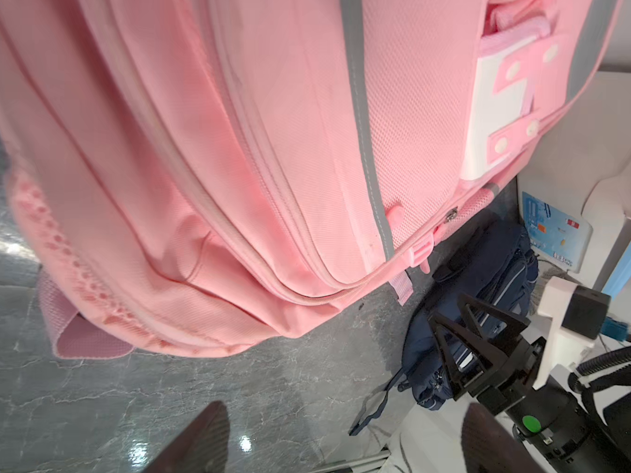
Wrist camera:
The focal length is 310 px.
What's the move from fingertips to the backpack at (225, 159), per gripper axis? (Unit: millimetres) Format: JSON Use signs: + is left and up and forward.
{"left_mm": 47, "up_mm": 59, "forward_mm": 65}
